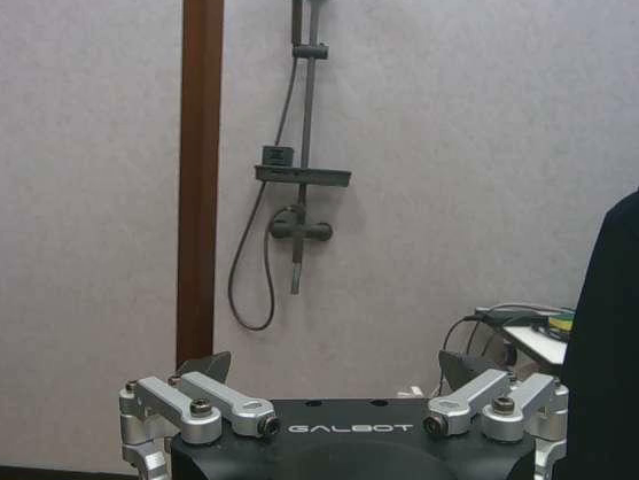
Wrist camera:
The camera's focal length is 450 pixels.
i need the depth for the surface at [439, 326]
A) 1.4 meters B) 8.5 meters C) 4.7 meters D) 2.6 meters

A

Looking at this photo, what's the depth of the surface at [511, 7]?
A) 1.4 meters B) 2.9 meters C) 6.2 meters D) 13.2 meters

A

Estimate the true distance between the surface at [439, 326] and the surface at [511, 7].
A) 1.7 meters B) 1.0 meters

B

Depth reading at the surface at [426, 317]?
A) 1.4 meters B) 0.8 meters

A

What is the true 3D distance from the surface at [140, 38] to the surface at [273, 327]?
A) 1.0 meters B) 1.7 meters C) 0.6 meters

A

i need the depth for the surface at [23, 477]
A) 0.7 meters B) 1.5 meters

B

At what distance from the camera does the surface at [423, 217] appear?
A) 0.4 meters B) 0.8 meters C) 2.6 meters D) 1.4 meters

D

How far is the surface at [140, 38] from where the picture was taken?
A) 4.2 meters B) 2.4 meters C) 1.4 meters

C

